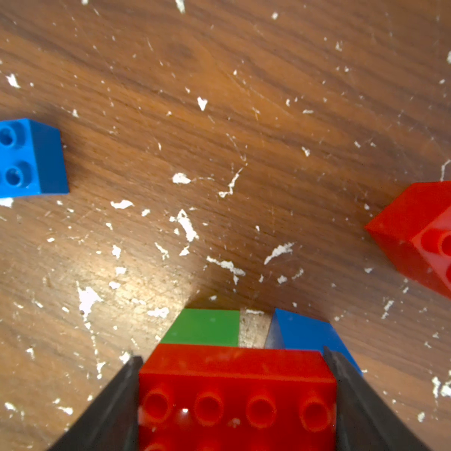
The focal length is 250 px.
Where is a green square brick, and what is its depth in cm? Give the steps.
Position in the image: (211, 327)
Edges: (171, 325), (239, 328)
Apparent size = sqrt((239 - 171)**2 + (328 - 325)**2) = 68 px
Actual size ~ 3.0 cm
Depth = focal length * actual size / apparent size = 250 * 3.0 / 68 = 11.0 cm
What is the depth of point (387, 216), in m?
0.12
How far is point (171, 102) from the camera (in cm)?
12.6
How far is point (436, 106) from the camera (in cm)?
12.1
